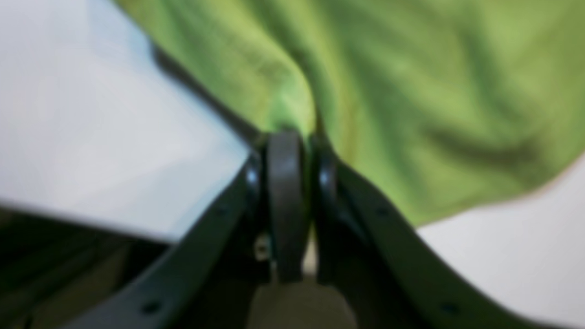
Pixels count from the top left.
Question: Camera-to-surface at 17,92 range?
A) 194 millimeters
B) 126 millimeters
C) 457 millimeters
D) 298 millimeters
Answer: B

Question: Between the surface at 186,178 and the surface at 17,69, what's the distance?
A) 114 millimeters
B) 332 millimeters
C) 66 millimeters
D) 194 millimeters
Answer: C

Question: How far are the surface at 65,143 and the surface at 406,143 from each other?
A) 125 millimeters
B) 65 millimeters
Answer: A

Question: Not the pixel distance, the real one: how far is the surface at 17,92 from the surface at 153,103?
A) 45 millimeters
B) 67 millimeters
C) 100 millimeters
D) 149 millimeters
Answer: A

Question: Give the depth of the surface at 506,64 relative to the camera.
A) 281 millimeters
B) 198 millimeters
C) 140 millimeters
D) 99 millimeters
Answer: C

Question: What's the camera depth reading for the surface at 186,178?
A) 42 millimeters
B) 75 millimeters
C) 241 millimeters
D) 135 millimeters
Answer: D

